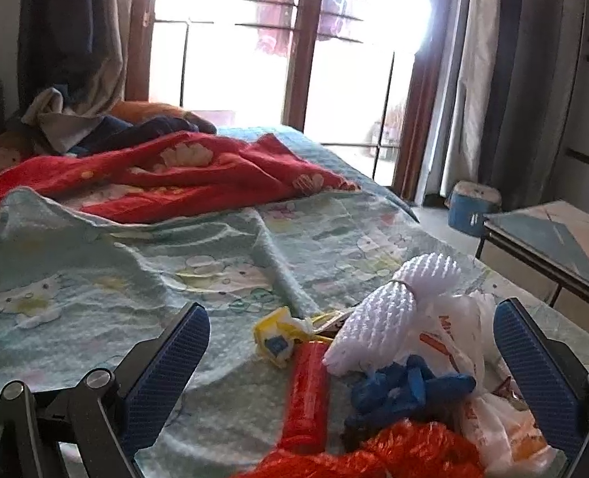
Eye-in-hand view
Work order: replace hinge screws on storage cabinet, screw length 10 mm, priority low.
### Compute the depth of the small yellow wrapper seen at [277, 337] in camera coordinates. In feet, please.
The small yellow wrapper seen at [277, 337] sits about 0.9 ft away.

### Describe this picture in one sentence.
Two gripper fingers frame a pile of colorful items on a bed with a floral sheet, with a rumpled blanket, a bright window and curtains behind.

### How far back from the lens is pixel [388, 120]? In feet, please.
Maybe 6.6 ft.

### What's the camera depth reading for the bed seen at [81, 260]? In feet, please.
About 1.2 ft from the camera.

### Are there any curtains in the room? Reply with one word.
Yes

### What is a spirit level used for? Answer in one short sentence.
It is used to check whether a surface is perfectly horizontal or vertical.

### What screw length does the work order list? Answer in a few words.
10 mm

